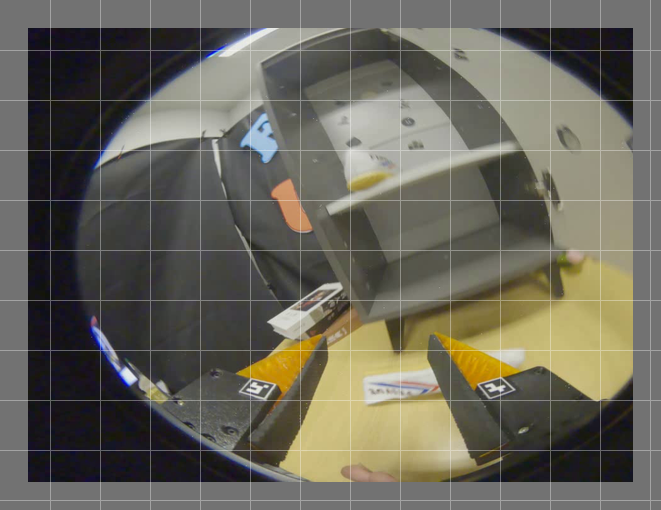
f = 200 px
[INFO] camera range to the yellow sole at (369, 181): 28.0 centimetres
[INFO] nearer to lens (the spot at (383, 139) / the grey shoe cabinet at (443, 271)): The grey shoe cabinet at (443, 271)
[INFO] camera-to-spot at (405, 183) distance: 27.3 centimetres
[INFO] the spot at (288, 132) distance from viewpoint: 30.6 centimetres
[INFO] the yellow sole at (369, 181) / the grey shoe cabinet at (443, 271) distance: 22.3 centimetres
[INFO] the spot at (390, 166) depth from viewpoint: 29.1 centimetres
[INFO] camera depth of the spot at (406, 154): 45.1 centimetres
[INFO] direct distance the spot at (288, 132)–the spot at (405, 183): 24.2 centimetres
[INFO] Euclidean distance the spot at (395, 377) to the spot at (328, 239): 26.8 centimetres
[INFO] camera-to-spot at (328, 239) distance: 29.8 centimetres
